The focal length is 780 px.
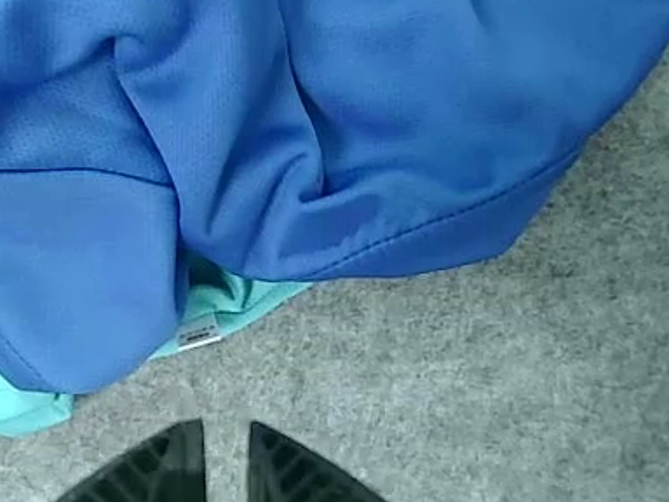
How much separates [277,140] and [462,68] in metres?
0.06

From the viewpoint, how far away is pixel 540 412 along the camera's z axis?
0.25 m

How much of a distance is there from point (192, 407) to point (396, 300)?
75 mm

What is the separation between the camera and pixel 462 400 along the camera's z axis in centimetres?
25.3

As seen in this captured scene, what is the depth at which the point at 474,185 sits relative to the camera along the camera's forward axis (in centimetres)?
22.5

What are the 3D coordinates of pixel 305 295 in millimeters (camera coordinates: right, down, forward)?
(-9, 14, 250)

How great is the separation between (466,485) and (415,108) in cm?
11.9

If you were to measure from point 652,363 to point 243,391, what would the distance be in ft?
0.42

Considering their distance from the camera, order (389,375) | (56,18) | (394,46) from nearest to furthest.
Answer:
(56,18) → (394,46) → (389,375)

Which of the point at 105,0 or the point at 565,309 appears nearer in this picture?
the point at 105,0

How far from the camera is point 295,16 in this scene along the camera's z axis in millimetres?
221

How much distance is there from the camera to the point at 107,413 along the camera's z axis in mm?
251

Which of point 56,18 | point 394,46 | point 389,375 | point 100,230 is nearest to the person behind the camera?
point 56,18

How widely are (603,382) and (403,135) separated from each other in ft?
0.33

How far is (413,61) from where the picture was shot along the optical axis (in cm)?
22.6

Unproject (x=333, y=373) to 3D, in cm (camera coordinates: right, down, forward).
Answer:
(0.0, 3.9, 25.2)

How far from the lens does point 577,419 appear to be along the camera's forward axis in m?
0.25

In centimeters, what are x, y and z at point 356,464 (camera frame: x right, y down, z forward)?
(0.7, 6.9, 25.3)

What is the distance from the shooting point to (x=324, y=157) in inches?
8.96

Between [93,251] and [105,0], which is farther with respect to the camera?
[93,251]

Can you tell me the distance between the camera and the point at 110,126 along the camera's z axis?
0.619 feet

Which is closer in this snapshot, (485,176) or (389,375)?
(485,176)

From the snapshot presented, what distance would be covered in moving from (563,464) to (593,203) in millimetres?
82
